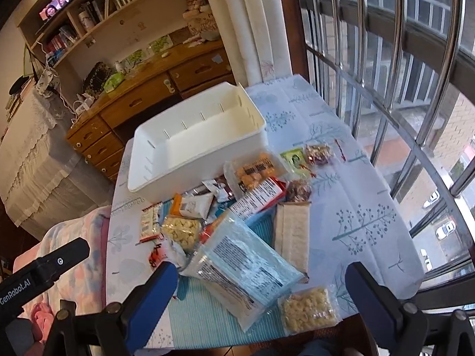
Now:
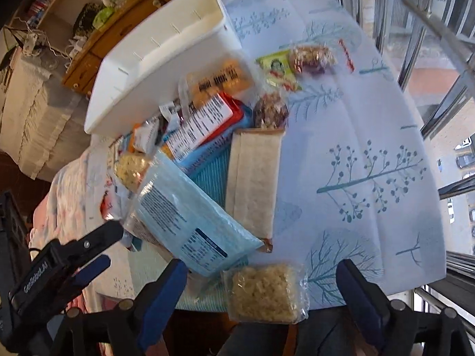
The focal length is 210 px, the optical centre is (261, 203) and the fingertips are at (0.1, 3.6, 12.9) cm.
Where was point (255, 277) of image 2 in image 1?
[302, 299]
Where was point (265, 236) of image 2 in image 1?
[305, 271]
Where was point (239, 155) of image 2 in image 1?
[283, 218]
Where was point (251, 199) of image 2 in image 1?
[293, 247]
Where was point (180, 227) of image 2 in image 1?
[248, 267]
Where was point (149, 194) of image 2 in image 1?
[222, 243]
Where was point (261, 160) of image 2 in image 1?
[298, 221]
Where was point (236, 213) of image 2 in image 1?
[283, 257]
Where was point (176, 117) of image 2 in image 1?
[224, 191]
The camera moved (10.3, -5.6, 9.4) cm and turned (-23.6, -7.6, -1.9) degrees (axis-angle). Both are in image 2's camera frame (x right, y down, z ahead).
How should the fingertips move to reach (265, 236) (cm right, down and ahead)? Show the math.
Match in image 1: (305, 271)
Lens distortion: small
Without the rotation = (305, 271) rotated by (23.6, 7.6, 1.9) degrees = (332, 185)
Parallax in x = 332 - 265 = 67 px
Pixels from centre = 332 - 261 = 71 px
Depth = (focal length × move right - pixels from centre × move ahead) / parallax = (210 × 10.3 - 71 × 9.4) / 67 = (2163 - 667.4) / 67 = 1495.6 / 67 = 22.3 cm
Right of the camera = (x - centre x) × depth / focal length = (265 - 261) × 22.3 / 210 = 0.4 cm
Down from the camera = (y - centre y) × depth / focal length = (236 - 203) × 22.3 / 210 = 3.5 cm
Offset = (right, down, depth) - fingertips = (0.4, 3.5, 22.3) - (0.1, 3.6, 12.9) = (0.3, -0.1, 9.4) cm
Between the fingers? no
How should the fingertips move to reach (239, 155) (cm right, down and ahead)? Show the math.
Match in image 1: (283, 218)
Lens distortion: small
Without the rotation = (283, 218) rotated by (23.6, 7.6, 1.9) degrees = (315, 129)
Parallax in x = 315 - 239 = 76 px
Pixels from centre = 315 - 261 = 54 px
Depth = (focal length × move right - pixels from centre × move ahead) / parallax = (210 × 10.3 - 54 × 9.4) / 76 = (2163 - 507.6) / 76 = 1655.4 / 76 = 21.8 cm
Right of the camera = (x - centre x) × depth / focal length = (239 - 261) × 21.8 / 210 = -2.3 cm
Down from the camera = (y - centre y) × depth / focal length = (155 - 203) × 21.8 / 210 = -5.0 cm
Offset = (right, down, depth) - fingertips = (-2.3, -5.0, 21.8) - (0.1, 3.6, 12.9) = (-2.4, -8.6, 8.9) cm
Between the fingers? no
